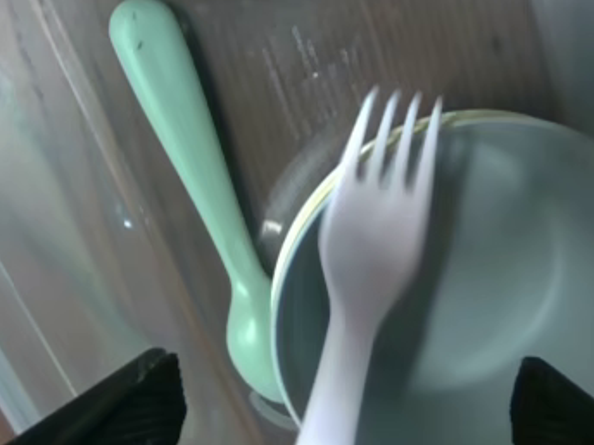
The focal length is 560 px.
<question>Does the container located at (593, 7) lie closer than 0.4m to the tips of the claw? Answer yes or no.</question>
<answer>Yes.</answer>
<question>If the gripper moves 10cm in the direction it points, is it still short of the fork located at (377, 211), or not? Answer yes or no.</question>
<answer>No.</answer>
